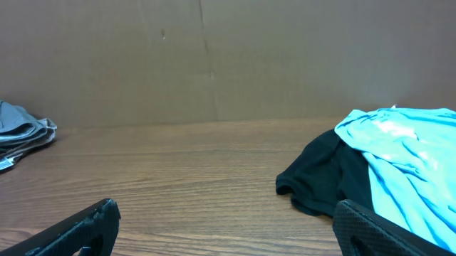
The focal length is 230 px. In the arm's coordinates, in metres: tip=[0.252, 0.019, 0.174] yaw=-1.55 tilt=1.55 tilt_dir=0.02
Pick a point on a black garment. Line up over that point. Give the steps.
Black garment: at (325, 178)
Going straight down, the gripper lands: below the image
Offset right in the image: about 0.137 m
Offset up in the image: about 0.218 m
Image right, in the arm's axes = (cos(yaw), sin(yaw)) = (cos(-1.55), sin(-1.55)) = (0.021, -1.000)
Image up, in the arm's axes = (-sin(yaw), cos(yaw)) = (1.000, 0.021)
Move = offset right * image right + offset up * image up = 0.137 * (0.021, -1.000) + 0.218 * (1.000, 0.021) = (0.221, -0.132) m
Goal = tip + move = (0.252, 0.019) + (0.221, -0.132) = (0.473, -0.113) m
Distance to move = sqrt(0.221^2 + (-0.132)^2) = 0.257 m
Lined up to begin with (within 0.02 m)? 0.257 >= 0.02, so no
